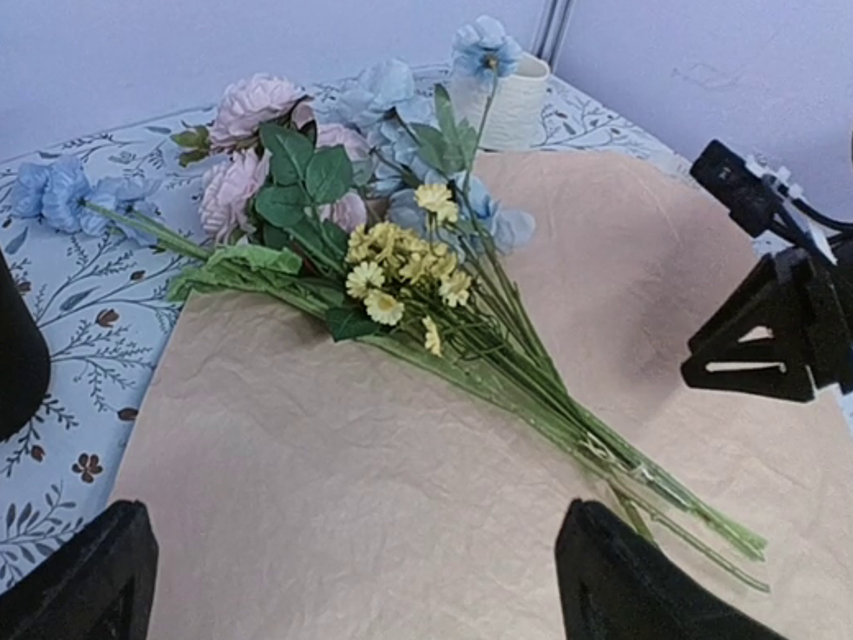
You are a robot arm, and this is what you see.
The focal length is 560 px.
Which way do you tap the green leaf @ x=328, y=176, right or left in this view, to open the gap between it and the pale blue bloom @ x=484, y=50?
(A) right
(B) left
(B) left
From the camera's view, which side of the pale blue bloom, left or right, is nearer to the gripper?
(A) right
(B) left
(B) left
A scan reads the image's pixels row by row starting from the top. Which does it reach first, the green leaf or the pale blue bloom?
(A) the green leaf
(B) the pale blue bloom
(B) the pale blue bloom
